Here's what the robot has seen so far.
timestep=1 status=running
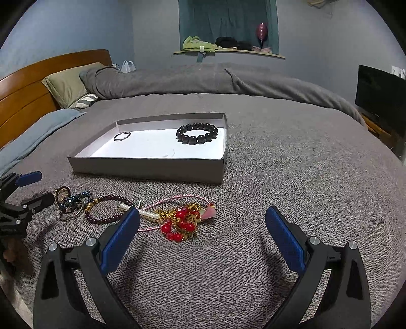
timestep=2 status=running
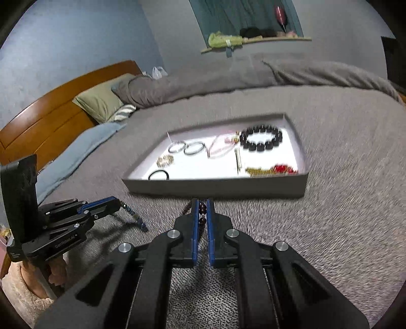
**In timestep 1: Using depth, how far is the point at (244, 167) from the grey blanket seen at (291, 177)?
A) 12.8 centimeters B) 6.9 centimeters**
B

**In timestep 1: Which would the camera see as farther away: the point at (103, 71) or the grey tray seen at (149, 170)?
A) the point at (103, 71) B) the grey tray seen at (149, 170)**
A

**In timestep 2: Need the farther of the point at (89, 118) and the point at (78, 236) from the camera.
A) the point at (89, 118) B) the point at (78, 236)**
A

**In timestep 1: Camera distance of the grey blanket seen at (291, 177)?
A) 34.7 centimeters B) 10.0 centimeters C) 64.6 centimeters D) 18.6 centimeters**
D

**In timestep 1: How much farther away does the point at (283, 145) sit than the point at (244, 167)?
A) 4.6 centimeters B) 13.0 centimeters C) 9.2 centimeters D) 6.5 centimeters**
A

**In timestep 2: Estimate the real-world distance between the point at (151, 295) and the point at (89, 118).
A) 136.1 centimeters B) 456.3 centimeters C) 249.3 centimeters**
A

